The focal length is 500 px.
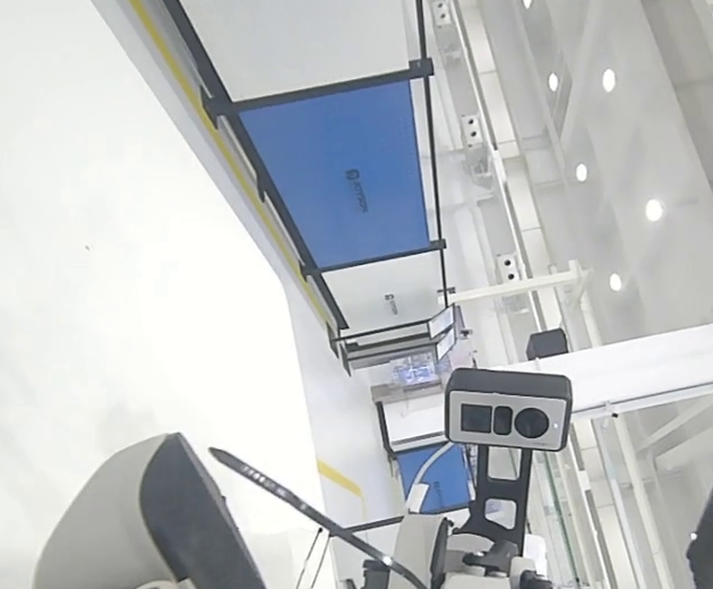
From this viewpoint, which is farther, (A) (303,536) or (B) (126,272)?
(A) (303,536)

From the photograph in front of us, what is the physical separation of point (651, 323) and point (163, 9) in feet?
13.143

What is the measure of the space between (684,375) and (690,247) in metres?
1.510

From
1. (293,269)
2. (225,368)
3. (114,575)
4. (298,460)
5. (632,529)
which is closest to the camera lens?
(114,575)

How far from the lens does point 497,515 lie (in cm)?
26.1

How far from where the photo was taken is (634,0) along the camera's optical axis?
14.052 feet

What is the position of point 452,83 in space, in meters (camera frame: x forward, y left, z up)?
(5.567, -1.046, 1.997)

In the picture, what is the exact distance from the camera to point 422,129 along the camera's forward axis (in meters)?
2.311

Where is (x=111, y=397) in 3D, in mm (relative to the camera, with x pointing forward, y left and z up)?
(315, 136, -64)

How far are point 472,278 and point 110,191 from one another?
4.758m

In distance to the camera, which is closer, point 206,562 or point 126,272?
point 206,562

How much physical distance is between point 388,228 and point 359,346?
1.148 meters

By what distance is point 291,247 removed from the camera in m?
2.775

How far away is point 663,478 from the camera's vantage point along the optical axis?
408.5 centimetres

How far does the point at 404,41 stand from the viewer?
2066 millimetres

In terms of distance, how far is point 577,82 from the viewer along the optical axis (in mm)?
4839

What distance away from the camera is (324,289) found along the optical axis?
3.049 meters
